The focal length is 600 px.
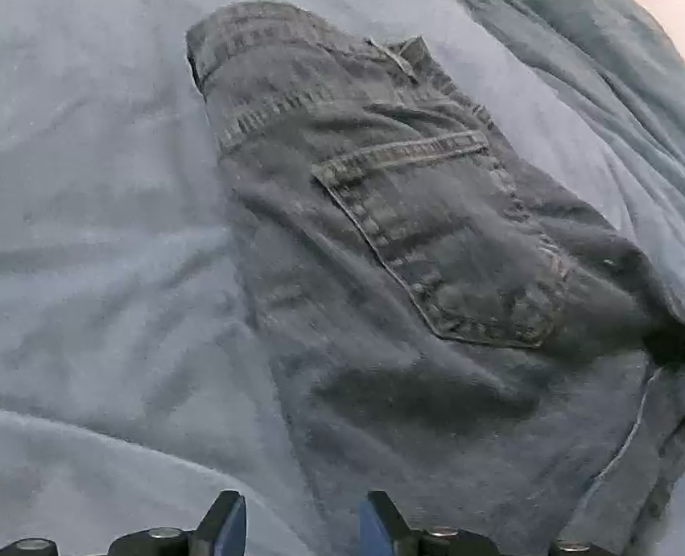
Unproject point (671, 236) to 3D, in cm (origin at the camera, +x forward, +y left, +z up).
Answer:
(53.4, -33.0, 5.1)

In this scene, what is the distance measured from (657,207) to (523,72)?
0.20 metres

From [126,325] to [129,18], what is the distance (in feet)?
0.72

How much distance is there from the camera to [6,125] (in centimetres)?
25.2

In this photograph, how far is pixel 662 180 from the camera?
0.64 meters

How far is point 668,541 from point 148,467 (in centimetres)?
25.3

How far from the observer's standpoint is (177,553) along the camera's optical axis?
0.09m

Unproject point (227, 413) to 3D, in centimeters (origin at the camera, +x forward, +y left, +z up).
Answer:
(22.3, 4.4, -5.2)

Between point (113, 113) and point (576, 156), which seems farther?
point (576, 156)

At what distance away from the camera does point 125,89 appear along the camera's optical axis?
29.4 cm

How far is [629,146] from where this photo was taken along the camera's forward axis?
2.210 feet

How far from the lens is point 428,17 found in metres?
0.44

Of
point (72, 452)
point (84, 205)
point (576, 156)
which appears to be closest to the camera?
point (72, 452)

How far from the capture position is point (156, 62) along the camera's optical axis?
1.031 feet

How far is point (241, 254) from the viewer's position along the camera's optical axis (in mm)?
260

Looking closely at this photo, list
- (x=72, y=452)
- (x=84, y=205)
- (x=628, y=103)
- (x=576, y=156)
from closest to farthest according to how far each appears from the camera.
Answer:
(x=72, y=452)
(x=84, y=205)
(x=576, y=156)
(x=628, y=103)

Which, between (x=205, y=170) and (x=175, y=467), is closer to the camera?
(x=175, y=467)

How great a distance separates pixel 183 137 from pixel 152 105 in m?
0.03

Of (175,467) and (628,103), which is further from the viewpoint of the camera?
(628,103)

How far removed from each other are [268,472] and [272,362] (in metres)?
0.05

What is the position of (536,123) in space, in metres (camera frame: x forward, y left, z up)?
(0.427, -0.147, 0.119)

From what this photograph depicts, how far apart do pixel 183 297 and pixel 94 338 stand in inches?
1.65

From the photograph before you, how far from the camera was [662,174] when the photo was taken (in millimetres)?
672
